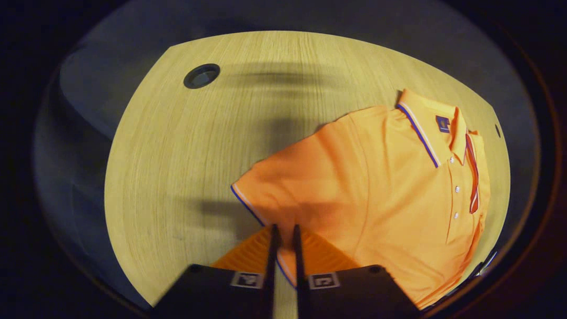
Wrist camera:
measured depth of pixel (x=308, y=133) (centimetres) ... 18
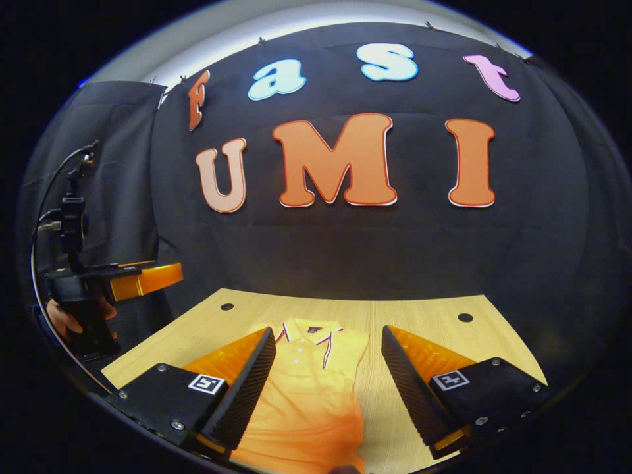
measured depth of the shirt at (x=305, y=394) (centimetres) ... 30
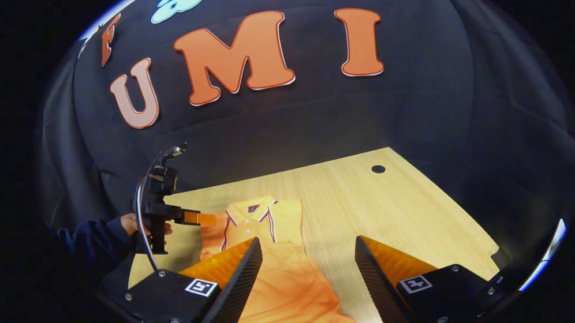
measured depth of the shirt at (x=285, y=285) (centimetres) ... 31
